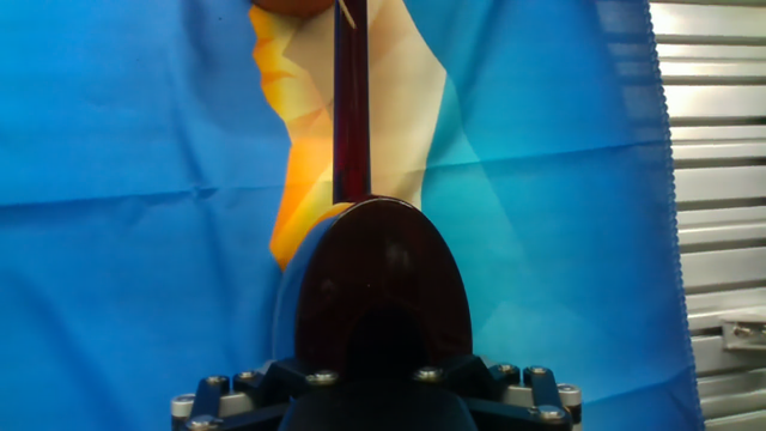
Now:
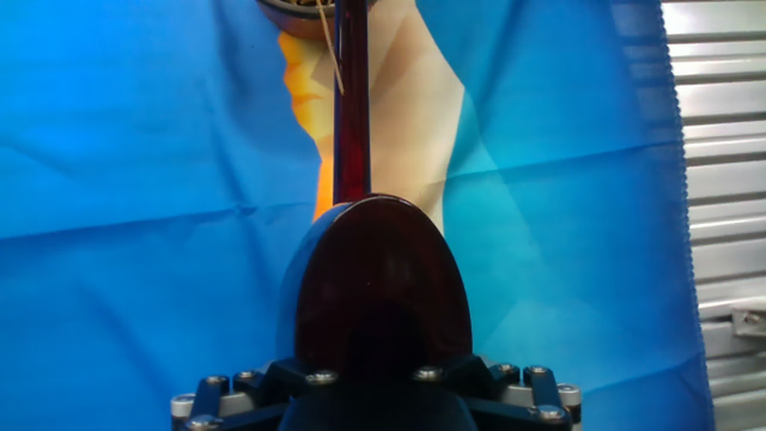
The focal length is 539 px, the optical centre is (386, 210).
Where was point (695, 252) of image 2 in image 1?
[684, 258]
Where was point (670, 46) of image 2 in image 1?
[658, 45]
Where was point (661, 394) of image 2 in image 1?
[650, 410]
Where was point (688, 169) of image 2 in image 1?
[676, 171]
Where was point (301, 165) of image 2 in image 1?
[268, 147]
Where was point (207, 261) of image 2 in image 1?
[159, 248]
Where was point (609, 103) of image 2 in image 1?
[595, 99]
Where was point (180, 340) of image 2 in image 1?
[122, 336]
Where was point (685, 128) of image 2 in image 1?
[672, 129]
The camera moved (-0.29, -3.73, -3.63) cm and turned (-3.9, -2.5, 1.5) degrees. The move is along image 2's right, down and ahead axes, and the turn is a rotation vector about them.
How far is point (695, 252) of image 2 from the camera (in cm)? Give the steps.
Same point in image 1: (684, 258)
Lens distortion: small
With the camera's turn undone = (684, 258) rotated by (3.9, 2.5, -1.5) degrees = (715, 214)
Shift in y = 214 - 252 = -38 px
Pixels from centre = 214 - 210 = 4 px
Depth = (focal length × move down - pixels from centre × move ahead) / shift = (539 × (-3.73) - 4 × (-3.63)) / (-38) = (-2010.47 - (-14.52)) / (-38) = -1995.95 / (-38) = 52.5 cm
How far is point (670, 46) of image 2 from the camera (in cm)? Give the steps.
Same point in image 1: (658, 45)
Lens distortion: small
With the camera's turn undone = (658, 45) rotated by (3.9, 2.5, -1.5) degrees = (690, -8)
Shift in y = -8 - 46 = -54 px
Pixels from centre = -8 - 210 = -218 px
Depth = (focal length × move down - pixels from centre × move ahead) / shift = (539 × (-3.73) - (-218) × (-3.63)) / (-54) = (-2010.47 - 791.34) / (-54) = -2801.81 / (-54) = 51.9 cm
